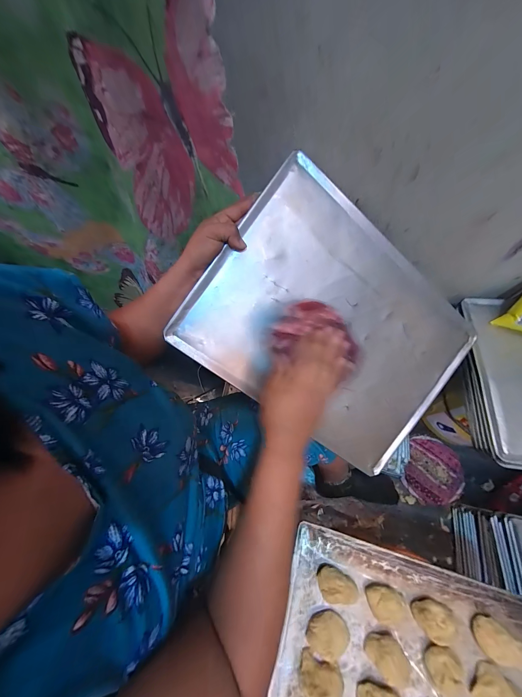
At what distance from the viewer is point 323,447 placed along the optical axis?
0.420 m

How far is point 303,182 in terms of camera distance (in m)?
0.333

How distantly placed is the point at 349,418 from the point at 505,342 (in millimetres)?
345

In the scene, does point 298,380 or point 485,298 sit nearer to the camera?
point 298,380

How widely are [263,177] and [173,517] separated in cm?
50.0

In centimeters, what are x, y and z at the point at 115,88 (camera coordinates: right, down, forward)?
(-14.7, -26.3, 23.9)

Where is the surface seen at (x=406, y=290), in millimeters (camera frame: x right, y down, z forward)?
(249, -99, 404)

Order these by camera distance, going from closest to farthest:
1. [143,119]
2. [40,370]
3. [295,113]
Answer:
[40,370], [143,119], [295,113]

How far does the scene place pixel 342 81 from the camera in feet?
0.924

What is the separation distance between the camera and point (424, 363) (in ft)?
1.404

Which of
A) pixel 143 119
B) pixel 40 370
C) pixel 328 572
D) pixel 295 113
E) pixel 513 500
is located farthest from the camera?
pixel 513 500

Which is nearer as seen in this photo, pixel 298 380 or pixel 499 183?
pixel 298 380

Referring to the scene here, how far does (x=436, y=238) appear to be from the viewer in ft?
1.402

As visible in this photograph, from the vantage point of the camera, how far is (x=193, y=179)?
329mm

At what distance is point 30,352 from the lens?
0.580 ft

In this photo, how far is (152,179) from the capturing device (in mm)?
305

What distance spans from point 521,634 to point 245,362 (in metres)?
0.603

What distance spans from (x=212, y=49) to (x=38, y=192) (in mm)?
325

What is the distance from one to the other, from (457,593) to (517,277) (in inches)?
22.95

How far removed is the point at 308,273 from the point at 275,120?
0.200 metres

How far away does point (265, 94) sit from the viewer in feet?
0.888

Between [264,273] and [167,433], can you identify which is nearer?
[167,433]

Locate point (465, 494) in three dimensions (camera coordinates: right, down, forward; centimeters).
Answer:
(61.0, 43.6, 70.5)
